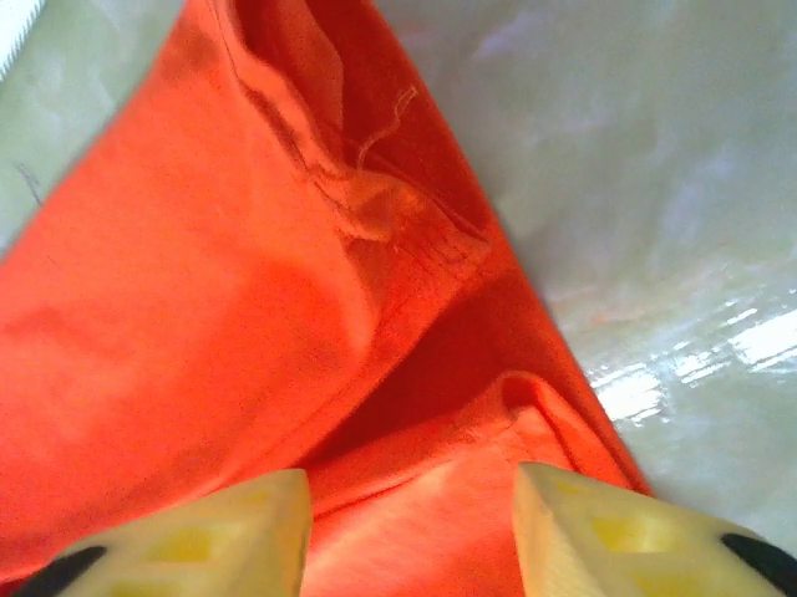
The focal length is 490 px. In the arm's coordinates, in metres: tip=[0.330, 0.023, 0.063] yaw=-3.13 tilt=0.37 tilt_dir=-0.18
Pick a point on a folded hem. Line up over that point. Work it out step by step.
Folded hem: at (412, 225)
Where the gripper would land: (469, 373)
Gap right in the image ≈ -0.015 m
Gap up in the image ≈ 0.041 m
Image right, in the arm's axes = (cos(yaw), sin(yaw)) = (cos(-3.13), sin(-3.13)) = (-1.000, -0.012)
Image up, in the arm's axes = (-sin(yaw), cos(yaw)) = (0.012, -1.000)
Move = gap right * image right + gap up * image up = -0.015 * (-1.000, -0.012) + 0.041 * (0.012, -1.000) = (0.015, -0.041) m
Goal = tip + move = (0.330, 0.023) + (0.015, -0.041) = (0.345, -0.018) m
Distance to move = sqrt(0.015^2 + (-0.041)^2) = 0.044 m
Lined up before the move (within 0.02 m)? 0.044 >= 0.02, so no
